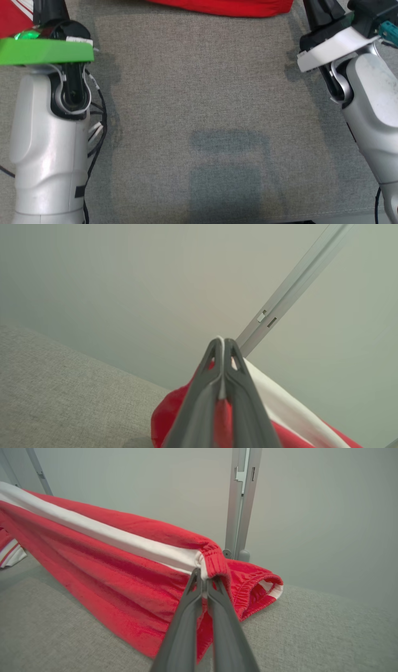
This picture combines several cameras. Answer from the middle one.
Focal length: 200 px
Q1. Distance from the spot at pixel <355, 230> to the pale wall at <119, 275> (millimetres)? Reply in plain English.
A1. The vector from the pale wall at <119, 275> to the spot at pixel <355, 230> has a length of 487 millimetres.

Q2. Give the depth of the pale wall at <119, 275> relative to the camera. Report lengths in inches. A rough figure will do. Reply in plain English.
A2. Seen from the camera, the pale wall at <119, 275> lies at a depth of 16 inches.

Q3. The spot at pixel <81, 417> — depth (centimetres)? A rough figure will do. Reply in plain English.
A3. The spot at pixel <81, 417> has a depth from the camera of 16 centimetres.

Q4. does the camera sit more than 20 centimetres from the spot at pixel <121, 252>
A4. Yes.

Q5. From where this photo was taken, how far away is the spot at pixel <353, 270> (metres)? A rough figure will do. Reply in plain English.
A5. Relative to the camera, the spot at pixel <353, 270> sits at a depth of 0.42 metres.

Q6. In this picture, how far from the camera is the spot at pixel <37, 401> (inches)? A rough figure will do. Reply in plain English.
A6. Looking through the camera, the spot at pixel <37, 401> is about 6 inches away.

